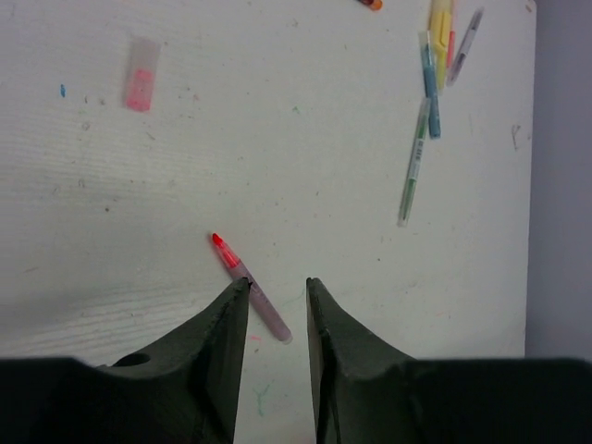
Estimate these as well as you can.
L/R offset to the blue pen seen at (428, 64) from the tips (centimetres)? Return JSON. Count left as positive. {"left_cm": -15.6}
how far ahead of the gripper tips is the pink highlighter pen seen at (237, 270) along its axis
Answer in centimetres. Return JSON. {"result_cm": 6.1}
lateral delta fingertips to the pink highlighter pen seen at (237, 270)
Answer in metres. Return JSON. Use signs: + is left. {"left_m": 0.036}
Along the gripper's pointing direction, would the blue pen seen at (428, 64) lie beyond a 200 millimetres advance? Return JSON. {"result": true}
